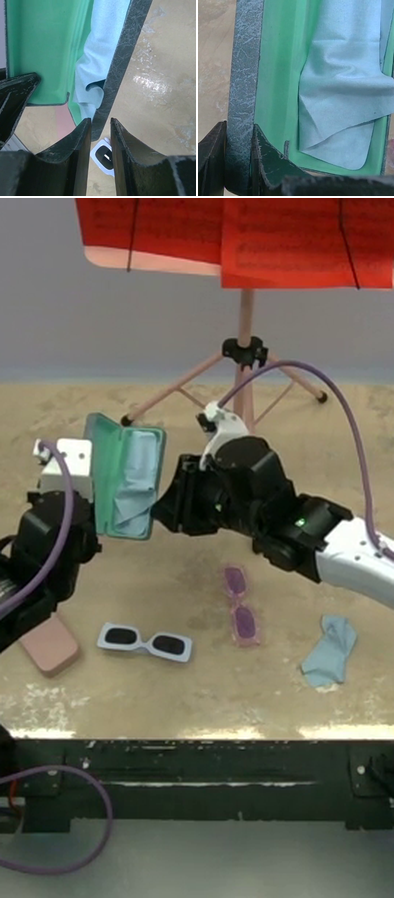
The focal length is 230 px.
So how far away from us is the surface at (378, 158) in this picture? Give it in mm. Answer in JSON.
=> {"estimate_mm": 169}
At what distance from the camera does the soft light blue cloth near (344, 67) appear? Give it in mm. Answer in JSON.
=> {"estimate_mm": 162}
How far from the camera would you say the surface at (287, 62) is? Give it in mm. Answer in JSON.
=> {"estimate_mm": 160}
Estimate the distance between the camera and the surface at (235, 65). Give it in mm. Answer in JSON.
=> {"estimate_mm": 113}
